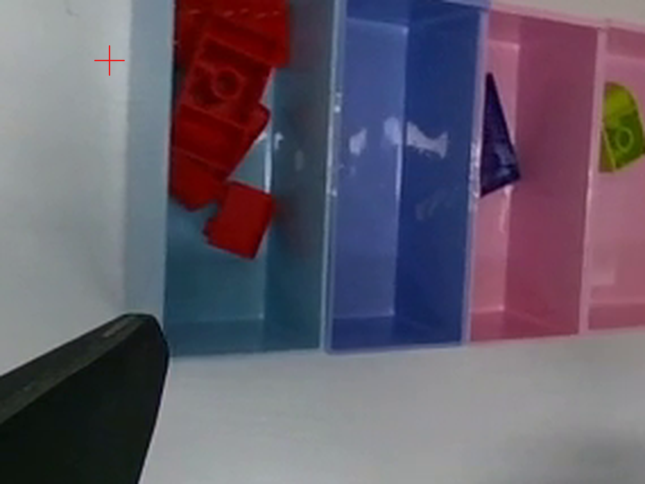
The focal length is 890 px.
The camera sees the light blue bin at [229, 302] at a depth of 17.8in.
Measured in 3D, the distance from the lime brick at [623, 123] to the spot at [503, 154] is 3.4in.
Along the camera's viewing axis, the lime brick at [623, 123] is 20.4in out.
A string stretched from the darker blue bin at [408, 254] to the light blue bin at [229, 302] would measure 3.9in.
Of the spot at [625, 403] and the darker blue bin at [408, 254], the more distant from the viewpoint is the spot at [625, 403].
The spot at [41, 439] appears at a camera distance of 4.3in.
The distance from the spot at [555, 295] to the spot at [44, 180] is 10.4in.
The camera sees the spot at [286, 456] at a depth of 18.8in.
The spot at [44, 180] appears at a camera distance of 16.3in.
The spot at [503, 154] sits 19.4in from the camera.
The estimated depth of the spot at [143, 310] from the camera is 15.5in.
